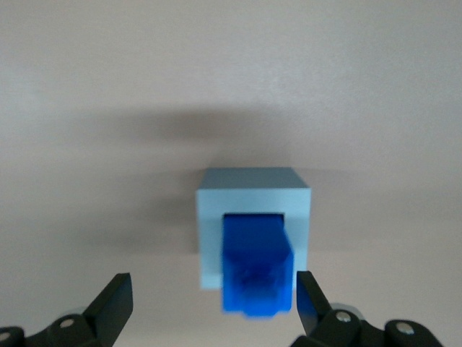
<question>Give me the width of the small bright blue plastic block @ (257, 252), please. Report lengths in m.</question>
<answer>0.043 m.</answer>
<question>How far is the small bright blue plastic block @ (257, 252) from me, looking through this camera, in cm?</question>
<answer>17.2 cm.</answer>
